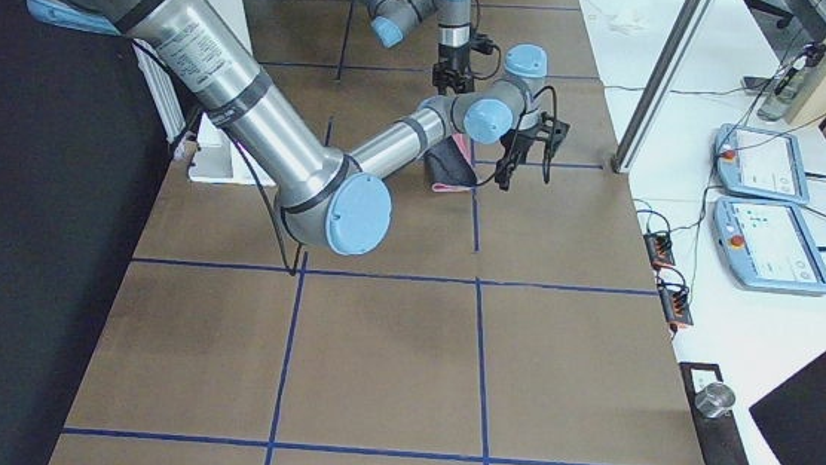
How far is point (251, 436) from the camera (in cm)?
103.1
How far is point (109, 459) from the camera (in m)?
1.01
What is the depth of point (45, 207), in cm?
106.8
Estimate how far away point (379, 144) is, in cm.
98.1
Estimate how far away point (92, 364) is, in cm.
112.1
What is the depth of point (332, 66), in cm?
171.5
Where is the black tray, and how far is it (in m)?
(719, 437), 1.069 m
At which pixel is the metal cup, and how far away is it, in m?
(710, 401), 1.079 m
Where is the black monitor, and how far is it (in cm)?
(805, 421), 88.2 cm
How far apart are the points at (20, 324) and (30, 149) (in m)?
0.33
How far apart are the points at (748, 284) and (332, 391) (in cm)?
104.8
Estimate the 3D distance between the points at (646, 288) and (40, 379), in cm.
130.9
